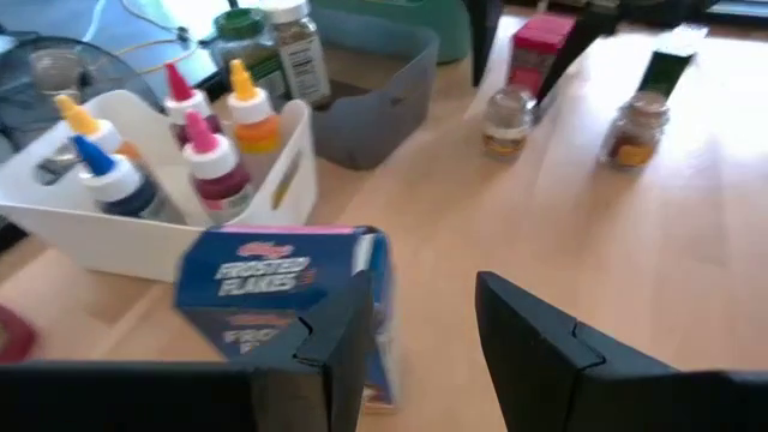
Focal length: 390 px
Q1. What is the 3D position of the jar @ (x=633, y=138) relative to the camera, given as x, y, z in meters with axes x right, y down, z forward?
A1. [0.205, -0.068, 0.322]

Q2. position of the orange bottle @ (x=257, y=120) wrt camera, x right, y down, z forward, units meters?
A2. [-0.092, -0.070, 0.274]

